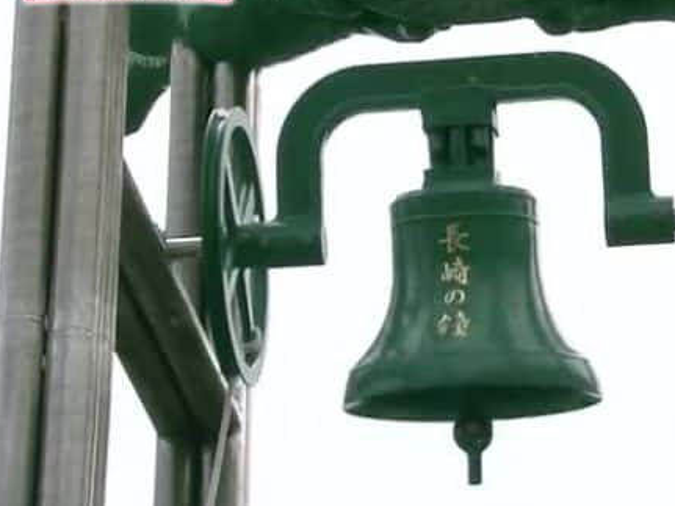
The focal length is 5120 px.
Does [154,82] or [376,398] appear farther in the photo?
[154,82]

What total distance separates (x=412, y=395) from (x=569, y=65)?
5.83 ft

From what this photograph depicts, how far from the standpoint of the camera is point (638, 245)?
63.4ft

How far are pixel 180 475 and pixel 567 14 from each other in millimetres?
3458

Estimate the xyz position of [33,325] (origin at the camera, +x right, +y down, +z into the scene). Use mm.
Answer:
(-990, 235, 16688)

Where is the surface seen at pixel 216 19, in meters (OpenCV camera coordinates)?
(-0.55, -1.07, 23.46)

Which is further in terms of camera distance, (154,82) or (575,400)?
(154,82)

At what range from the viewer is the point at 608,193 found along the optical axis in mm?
19581

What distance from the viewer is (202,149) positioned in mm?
22619

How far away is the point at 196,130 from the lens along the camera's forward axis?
942 inches

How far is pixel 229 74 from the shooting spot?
2405 centimetres

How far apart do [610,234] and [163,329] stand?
8.73 feet

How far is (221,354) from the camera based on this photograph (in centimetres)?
2226

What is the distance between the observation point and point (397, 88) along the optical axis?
21.0 meters

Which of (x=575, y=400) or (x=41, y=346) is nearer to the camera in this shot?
(x=41, y=346)

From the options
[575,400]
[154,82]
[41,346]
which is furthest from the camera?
[154,82]

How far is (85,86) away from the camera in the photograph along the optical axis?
1734cm

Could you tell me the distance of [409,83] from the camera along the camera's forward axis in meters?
21.0

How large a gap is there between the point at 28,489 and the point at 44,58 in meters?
1.79

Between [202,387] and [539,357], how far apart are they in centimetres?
336

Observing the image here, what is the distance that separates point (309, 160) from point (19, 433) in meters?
4.73

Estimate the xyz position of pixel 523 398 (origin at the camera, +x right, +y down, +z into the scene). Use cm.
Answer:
(72, 56, 1981)

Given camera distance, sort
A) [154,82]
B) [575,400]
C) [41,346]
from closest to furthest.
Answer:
[41,346]
[575,400]
[154,82]
